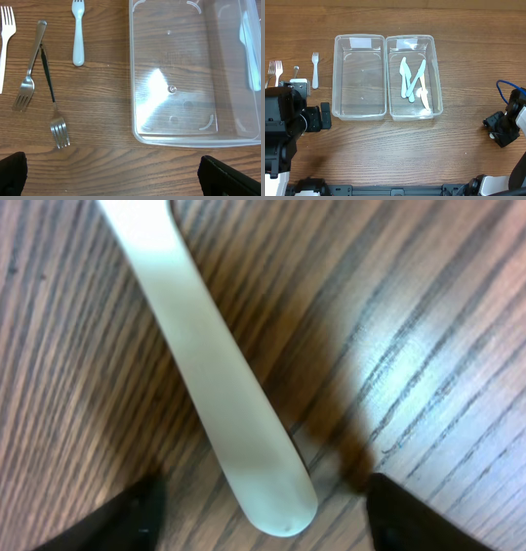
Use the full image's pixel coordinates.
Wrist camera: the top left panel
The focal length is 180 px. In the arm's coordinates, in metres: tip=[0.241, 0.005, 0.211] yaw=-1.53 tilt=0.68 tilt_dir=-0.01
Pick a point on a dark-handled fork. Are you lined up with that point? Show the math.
Dark-handled fork: pixel (53, 103)
Spot straight below the gripper: (107, 145)
Error right in the image ≈ -0.099 m
Error up in the image ≈ 0.072 m
Image right, in the arm's axes = (cos(yaw), sin(yaw)) = (cos(-1.53), sin(-1.53)) = (0.041, -0.999)
Image up, in the arm's axes = (-sin(yaw), cos(yaw)) = (0.999, 0.041)
Move = error right * image right + error up * image up = -0.099 * (0.041, -0.999) + 0.072 * (0.999, 0.041) = (0.068, 0.102) m
New position = tip + move = (0.241, 0.005) + (0.068, 0.102) = (0.309, 0.107) m
Distance to move = sqrt(0.068^2 + 0.102^2) = 0.123 m
Lined up (within 0.02 m)? 0.123 >= 0.02, so no
